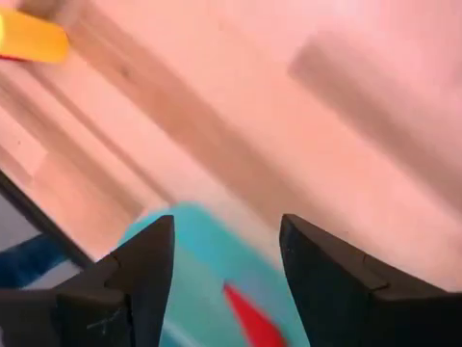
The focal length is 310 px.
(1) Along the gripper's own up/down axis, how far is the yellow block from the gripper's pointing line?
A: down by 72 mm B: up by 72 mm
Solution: B
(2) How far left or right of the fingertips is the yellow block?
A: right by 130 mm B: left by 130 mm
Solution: B
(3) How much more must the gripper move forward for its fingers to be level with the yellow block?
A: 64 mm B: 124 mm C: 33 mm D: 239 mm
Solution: B
